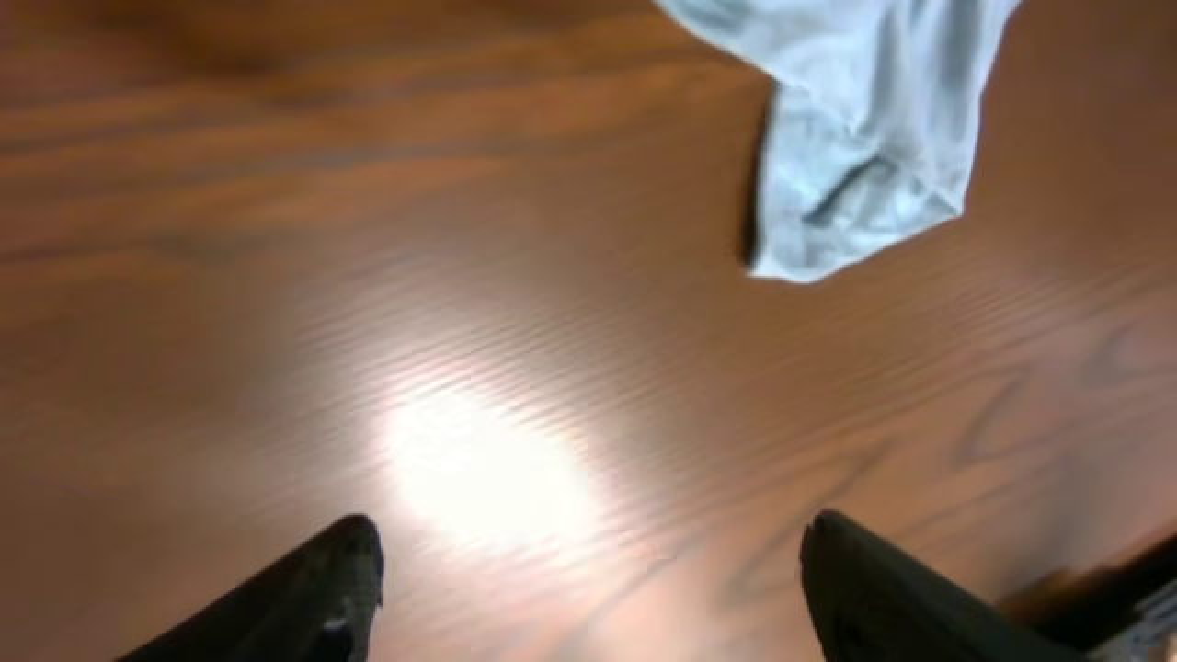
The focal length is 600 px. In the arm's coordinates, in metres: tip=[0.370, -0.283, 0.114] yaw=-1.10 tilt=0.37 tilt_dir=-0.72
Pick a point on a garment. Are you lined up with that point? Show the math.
Garment: pixel (879, 63)
Spot straight below the gripper: (472, 324)
Error right in the picture ≈ 0.149 m
Error up in the picture ≈ 0.087 m
Picture right, in the arm's axes = (cos(yaw), sin(yaw)) = (cos(-1.10), sin(-1.10)) = (0.454, -0.891)
Picture up, in the arm's axes = (-sin(yaw), cos(yaw)) = (0.891, 0.454)
Move = error right × picture right + error up × picture up = 0.149 × (0.454, -0.891) + 0.087 × (0.891, 0.454) = (0.145, -0.093) m
Goal = tip + move = (0.370, -0.283) + (0.145, -0.093) = (0.515, -0.376) m
Length of the move = √(0.145² + (-0.093)²) = 0.172 m
Lined up (within 0.02 m)? 0.172 ≥ 0.02, so no
